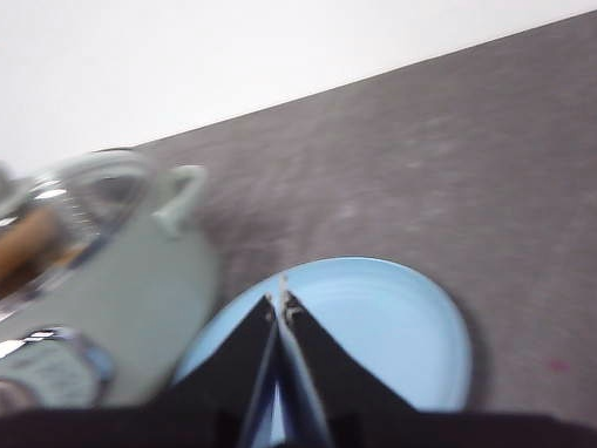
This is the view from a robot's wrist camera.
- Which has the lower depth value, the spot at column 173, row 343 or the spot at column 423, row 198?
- The spot at column 173, row 343.
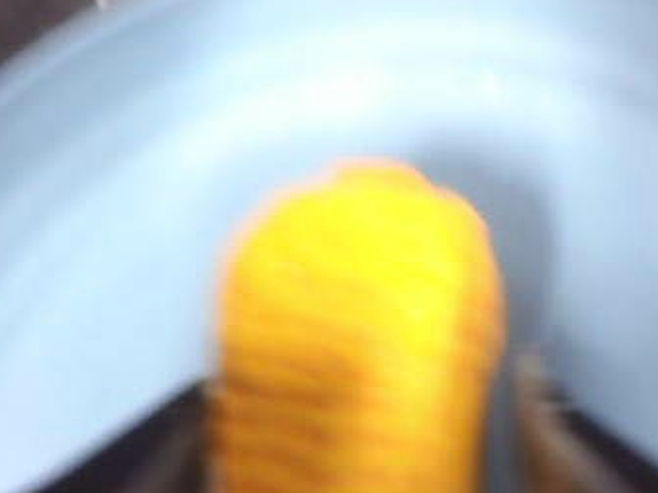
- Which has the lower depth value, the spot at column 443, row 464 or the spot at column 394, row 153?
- The spot at column 443, row 464.
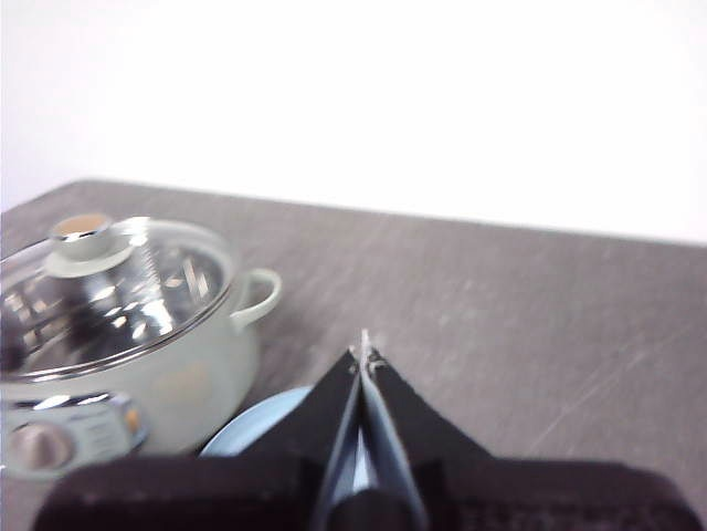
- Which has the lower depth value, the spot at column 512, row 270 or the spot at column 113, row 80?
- The spot at column 512, row 270.
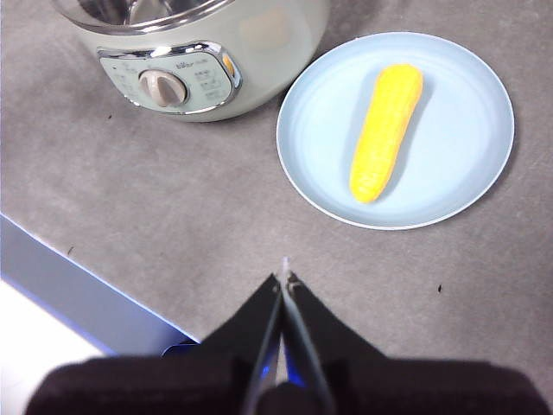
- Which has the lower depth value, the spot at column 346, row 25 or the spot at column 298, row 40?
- The spot at column 298, row 40.
